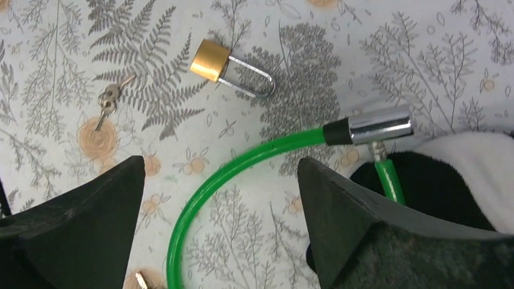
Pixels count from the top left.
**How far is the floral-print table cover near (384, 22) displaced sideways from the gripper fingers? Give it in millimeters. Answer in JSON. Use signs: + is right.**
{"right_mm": 133}

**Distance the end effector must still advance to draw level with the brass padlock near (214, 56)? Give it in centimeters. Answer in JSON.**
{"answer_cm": 13.9}

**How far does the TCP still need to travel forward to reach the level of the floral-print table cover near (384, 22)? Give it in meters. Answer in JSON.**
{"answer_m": 0.153}

